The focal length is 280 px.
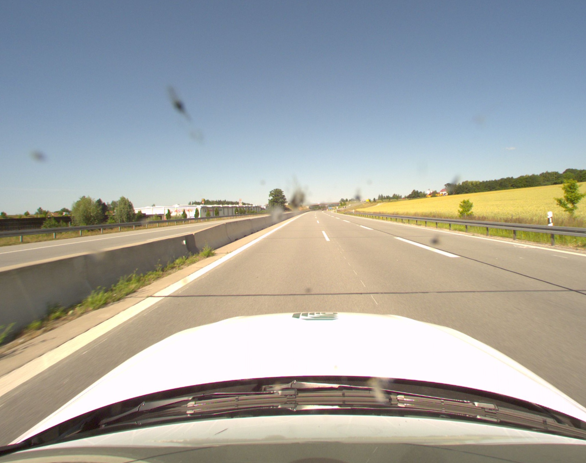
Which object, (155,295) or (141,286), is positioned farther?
(141,286)

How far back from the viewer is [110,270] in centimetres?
592

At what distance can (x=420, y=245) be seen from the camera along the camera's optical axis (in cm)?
1095

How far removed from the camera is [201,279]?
21.5ft

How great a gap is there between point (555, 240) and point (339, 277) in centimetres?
1005

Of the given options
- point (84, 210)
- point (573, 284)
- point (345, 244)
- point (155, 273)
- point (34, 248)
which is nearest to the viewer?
point (573, 284)

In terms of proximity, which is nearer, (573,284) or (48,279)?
(48,279)

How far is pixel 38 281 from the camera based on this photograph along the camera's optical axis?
4.48 meters

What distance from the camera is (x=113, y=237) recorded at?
1956cm

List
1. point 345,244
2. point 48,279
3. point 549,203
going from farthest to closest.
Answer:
point 549,203, point 345,244, point 48,279

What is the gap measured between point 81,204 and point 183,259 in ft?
294

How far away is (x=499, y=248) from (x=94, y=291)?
38.5 ft

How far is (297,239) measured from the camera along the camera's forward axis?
14.2 metres

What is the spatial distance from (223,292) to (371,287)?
9.28ft

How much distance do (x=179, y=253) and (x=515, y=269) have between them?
9.20 metres

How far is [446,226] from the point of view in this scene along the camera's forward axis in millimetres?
21532

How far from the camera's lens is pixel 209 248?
32.3ft

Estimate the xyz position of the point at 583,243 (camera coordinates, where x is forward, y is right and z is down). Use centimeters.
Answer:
(1063, 1192, 48)

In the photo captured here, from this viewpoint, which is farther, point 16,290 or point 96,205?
point 96,205

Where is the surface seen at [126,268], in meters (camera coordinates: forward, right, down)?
(6.43, -3.63, 0.77)

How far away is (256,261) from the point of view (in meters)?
8.53

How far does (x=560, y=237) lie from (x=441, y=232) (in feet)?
18.3

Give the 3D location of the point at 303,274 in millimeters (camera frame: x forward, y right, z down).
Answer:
(6646, 281, 981)
